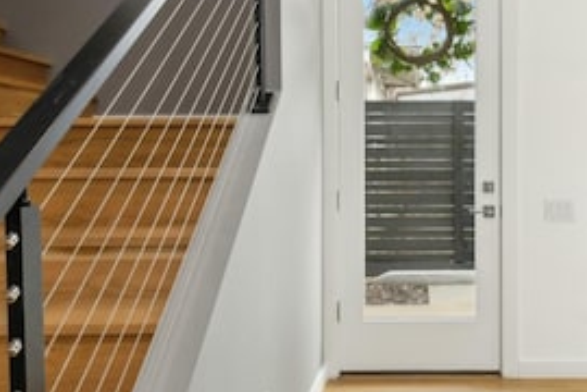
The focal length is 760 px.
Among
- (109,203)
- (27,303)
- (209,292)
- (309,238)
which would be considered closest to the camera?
(27,303)

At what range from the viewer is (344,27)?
3.87 meters

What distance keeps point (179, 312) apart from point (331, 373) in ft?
7.51

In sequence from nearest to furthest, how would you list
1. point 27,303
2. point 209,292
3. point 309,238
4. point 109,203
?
point 27,303 < point 209,292 < point 109,203 < point 309,238

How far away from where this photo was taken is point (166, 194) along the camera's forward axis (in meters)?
2.30

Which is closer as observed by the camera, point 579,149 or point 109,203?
point 109,203

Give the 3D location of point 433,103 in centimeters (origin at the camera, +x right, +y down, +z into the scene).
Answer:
(72, -47, 381)

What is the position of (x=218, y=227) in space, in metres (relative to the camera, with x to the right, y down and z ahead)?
(-0.18, 0.08, 1.97)

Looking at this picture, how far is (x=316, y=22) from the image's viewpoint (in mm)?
3683

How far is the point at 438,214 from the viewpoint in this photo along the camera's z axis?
3.83 m

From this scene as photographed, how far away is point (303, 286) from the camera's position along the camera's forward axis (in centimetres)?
331

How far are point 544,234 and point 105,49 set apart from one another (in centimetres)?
287

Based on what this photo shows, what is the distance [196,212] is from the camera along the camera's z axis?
2246mm

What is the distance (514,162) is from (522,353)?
3.19 feet

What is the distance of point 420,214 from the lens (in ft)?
12.6

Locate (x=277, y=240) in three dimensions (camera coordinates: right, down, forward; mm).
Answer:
(-47, 153, 2691)

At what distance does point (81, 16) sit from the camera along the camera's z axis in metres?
3.98

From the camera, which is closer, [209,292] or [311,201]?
[209,292]

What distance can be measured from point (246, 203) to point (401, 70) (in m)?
1.94

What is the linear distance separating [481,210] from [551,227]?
362mm

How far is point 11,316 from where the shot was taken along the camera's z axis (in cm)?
105

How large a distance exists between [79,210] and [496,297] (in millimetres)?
2235

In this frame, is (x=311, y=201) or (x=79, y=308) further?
(x=311, y=201)
